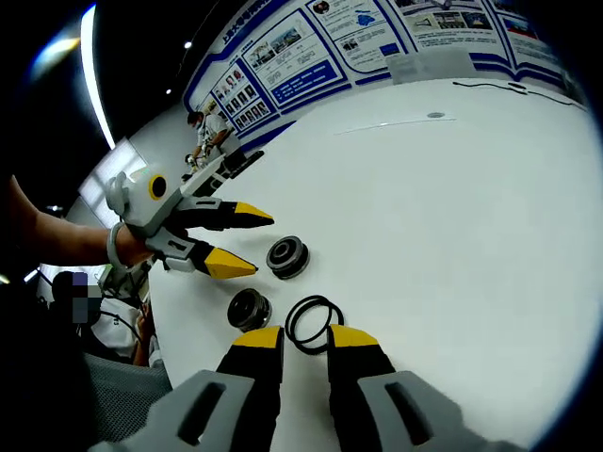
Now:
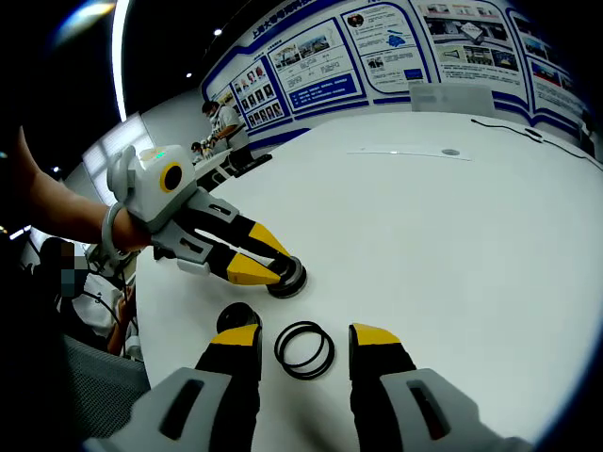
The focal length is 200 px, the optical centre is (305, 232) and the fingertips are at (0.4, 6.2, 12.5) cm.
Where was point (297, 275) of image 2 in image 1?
[298, 252]
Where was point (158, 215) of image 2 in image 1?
[152, 219]
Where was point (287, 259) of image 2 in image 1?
[287, 240]
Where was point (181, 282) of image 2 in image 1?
[190, 284]
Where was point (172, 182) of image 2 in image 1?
[159, 190]
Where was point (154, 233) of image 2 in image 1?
[149, 236]
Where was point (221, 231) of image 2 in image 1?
[210, 221]
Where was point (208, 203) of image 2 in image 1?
[195, 202]
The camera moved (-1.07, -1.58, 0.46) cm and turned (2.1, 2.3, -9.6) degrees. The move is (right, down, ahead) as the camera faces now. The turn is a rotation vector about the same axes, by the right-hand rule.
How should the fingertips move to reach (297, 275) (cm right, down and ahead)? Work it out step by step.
In image 1: (298, 252)
Lens distortion: small
Without the rotation = (298, 252) rotated by (-2.1, -2.3, 9.6) degrees = (286, 257)
Parallax in y = 257 − 275 = -18 px
Pixels from centre = 257 − 232 = 25 px
Depth = (focal length × move down − pixels from centre × move ahead) ÷ parallax = (200 × (-1.58) − 25 × 0.46) ÷ (-18) = (-316 − 11.5) ÷ (-18) = -327.5 ÷ (-18) = 18.2 cm
Right of the camera = (x − centre x) × depth ÷ focal length = (297 − 305) × 18.2 ÷ 200 = -0.7 cm
Down from the camera = (y − centre y) × depth ÷ focal length = (275 − 232) × 18.2 ÷ 200 = 3.9 cm
Offset = (right, down, depth) − fingertips = (-0.7, 3.9, 18.2) − (0.4, 6.2, 12.5) = (-1.1, -2.3, 5.7) cm
Between the fingers? no
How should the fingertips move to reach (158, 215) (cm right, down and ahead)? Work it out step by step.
In image 1: (152, 219)
Lens distortion: too large to triangulate
Depth ≈ 14.1 cm
Right of the camera ≈ -12.9 cm
Down from the camera ≈ -1.5 cm
Offset = (right, down, depth) − fingertips = (-12.9, -1.5, 14.1) − (0.4, 6.2, 12.5) = (-13.3, -7.7, 1.6) cm
Between the fingers? no
